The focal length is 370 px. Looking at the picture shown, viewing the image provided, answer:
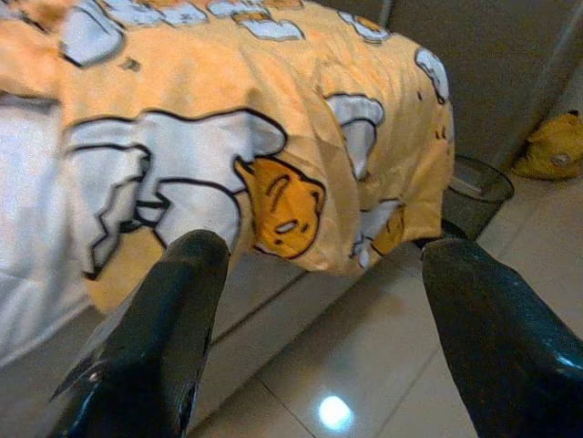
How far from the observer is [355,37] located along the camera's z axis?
73.8 centimetres

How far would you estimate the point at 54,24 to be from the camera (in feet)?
1.515

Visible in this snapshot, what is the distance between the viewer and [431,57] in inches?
30.17

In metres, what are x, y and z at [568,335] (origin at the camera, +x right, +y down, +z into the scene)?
(0.045, 0.018, 0.061)

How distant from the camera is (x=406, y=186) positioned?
2.564ft

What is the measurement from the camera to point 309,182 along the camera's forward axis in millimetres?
438

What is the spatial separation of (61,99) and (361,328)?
0.842 m

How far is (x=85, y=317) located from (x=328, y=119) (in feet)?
1.120

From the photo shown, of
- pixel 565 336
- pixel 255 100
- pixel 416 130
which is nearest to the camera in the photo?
pixel 565 336

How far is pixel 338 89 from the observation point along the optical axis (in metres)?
0.538

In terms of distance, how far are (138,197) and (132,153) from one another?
4.4 centimetres

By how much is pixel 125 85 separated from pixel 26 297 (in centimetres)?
22.6

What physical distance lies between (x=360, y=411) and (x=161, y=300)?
888 mm

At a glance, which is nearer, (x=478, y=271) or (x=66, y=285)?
(x=478, y=271)

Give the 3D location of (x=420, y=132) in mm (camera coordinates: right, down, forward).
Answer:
(247, -174, 733)

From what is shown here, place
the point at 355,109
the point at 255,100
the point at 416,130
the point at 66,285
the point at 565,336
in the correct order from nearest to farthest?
the point at 565,336, the point at 66,285, the point at 255,100, the point at 355,109, the point at 416,130

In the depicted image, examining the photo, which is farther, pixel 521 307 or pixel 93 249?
pixel 93 249

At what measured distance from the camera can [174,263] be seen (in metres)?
0.078

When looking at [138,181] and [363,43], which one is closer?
[138,181]

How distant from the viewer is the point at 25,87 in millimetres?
370

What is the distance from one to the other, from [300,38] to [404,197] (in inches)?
15.05

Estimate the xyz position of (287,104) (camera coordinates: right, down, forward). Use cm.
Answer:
(-0.9, -13.4, 42.8)

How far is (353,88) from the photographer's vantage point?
0.564 meters
